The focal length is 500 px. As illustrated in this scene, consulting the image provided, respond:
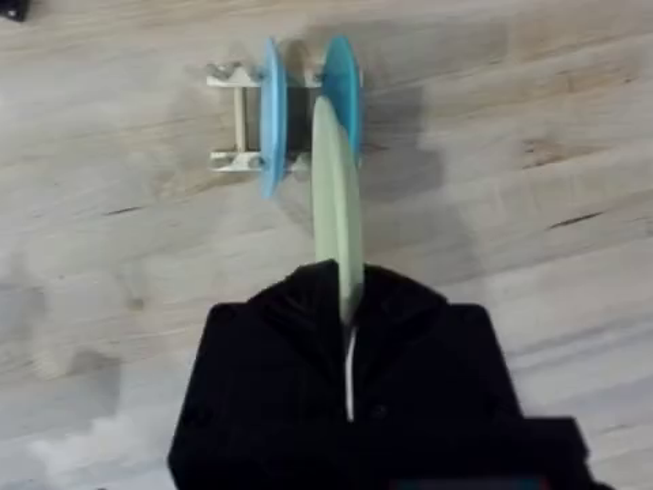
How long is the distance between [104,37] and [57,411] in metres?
0.337

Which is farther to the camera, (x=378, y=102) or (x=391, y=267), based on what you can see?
(x=391, y=267)

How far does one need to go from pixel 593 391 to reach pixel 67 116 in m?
0.551

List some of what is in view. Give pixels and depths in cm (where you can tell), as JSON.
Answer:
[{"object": "cream plate", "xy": [336, 204]}, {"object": "dish rack", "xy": [242, 121], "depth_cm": 41.5}]

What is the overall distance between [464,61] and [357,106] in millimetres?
165

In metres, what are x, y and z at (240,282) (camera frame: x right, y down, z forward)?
(-0.078, 0.034, 0.454)

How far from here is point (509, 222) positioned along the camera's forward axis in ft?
1.485

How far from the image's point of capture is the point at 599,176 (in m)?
0.447

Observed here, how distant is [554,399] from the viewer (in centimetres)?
49.4

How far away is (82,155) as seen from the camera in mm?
424

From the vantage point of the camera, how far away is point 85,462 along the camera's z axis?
485mm

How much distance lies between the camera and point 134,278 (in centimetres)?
44.9

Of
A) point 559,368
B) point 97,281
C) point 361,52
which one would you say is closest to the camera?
point 361,52

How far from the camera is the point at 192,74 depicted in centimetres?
41.4

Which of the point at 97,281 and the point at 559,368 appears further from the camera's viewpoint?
the point at 559,368

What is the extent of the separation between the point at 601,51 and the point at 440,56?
0.472 ft

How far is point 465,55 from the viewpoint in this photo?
420 millimetres

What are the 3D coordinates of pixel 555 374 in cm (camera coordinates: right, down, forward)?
(22.7, 12.9, 48.8)
